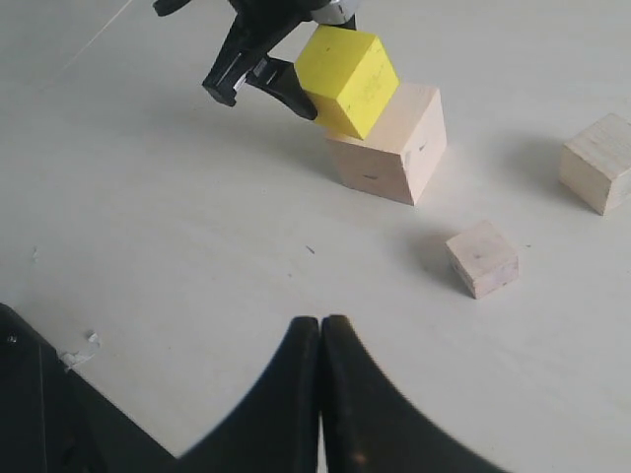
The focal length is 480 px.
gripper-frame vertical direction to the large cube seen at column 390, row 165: down
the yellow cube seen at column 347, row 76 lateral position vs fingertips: right: 3 centimetres
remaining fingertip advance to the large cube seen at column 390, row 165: 32 centimetres
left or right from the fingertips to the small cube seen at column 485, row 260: right
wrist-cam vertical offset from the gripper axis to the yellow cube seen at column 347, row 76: up: 5 centimetres
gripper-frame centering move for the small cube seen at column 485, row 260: right: 13 centimetres and down: 9 centimetres
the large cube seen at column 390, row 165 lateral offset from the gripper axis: right: 7 centimetres
